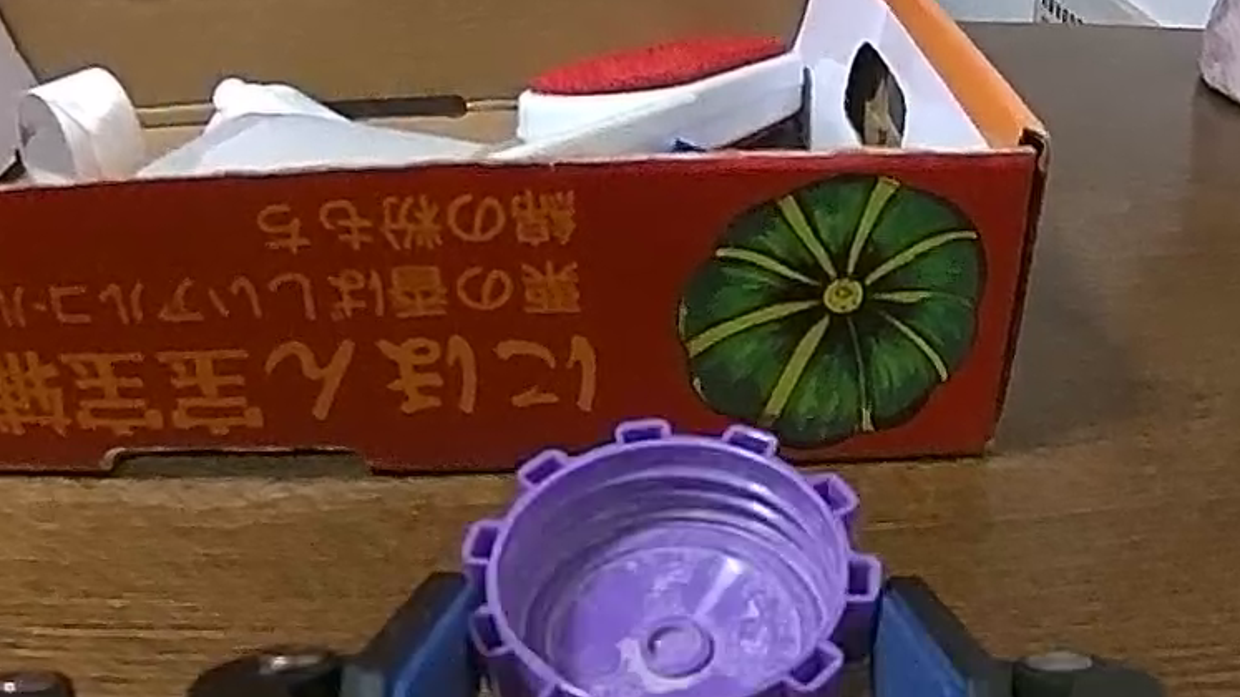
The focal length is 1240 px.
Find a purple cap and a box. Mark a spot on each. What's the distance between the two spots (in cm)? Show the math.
Purple cap: at (671, 609), depth ≈ 14.7 cm
Box: at (344, 344), depth ≈ 23.3 cm
Offset across the image ≈ 7.0 cm
Depth offset = 23.3 - 14.7 = 8.6 cm
Total distance = √(offset across the image² + depth offset²) = √(7.0² + 8.6²) = 11.1 cm
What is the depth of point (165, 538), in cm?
23.1
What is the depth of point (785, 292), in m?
0.233
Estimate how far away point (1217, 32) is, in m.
0.475
